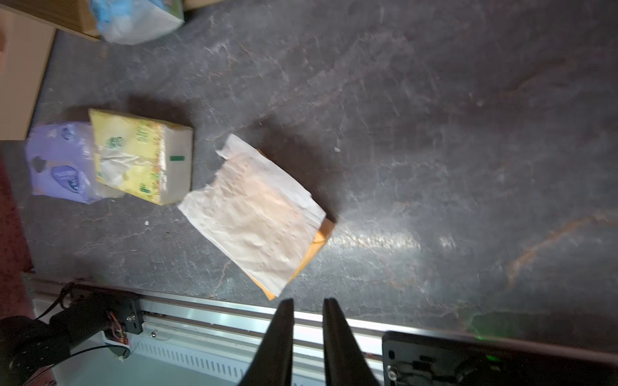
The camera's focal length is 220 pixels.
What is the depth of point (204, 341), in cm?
34.6
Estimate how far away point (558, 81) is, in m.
0.168
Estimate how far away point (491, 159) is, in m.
0.190
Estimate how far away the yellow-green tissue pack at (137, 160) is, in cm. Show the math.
Actual span ≈ 9.1 cm
Edge pixels: (131, 194), (145, 118)
Apparent span = √((145 − 131)² + (194 − 118)²) = 77 px
Depth = focal length × actual span ÷ apparent span = 220 × 9.1 ÷ 77 = 26.0 cm
